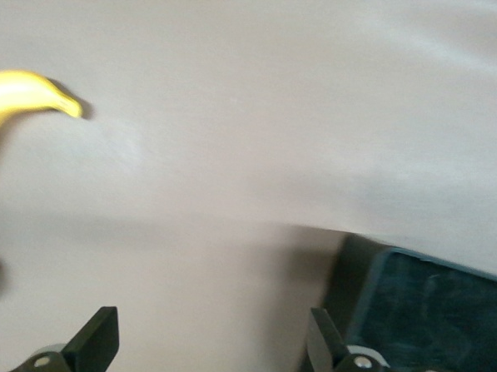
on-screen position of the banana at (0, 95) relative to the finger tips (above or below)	Above
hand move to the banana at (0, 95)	Left: 21cm, then up: 15cm, then forward: 15cm
